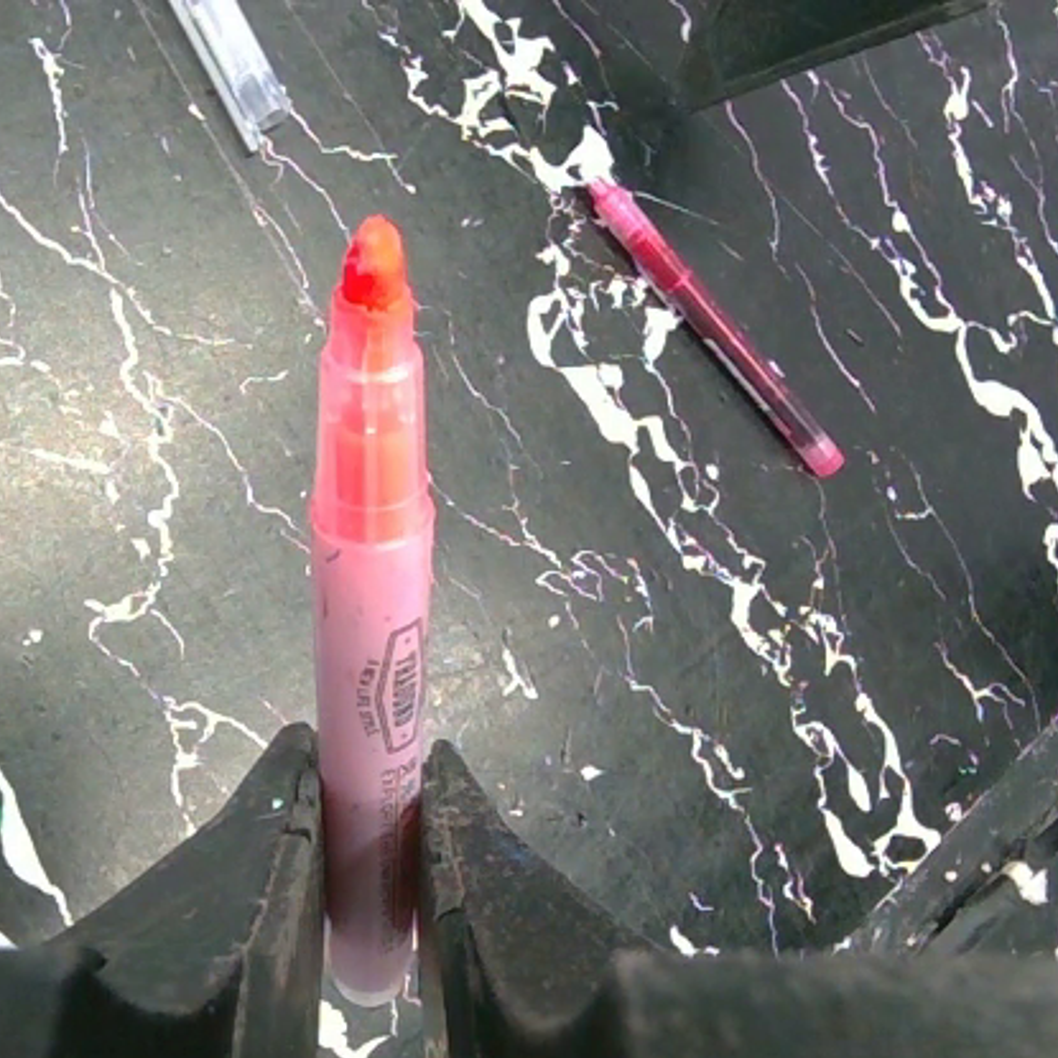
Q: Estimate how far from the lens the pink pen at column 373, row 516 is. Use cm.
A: ~9.3 centimetres.
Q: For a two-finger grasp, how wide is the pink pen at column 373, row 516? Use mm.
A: ~10 millimetres.
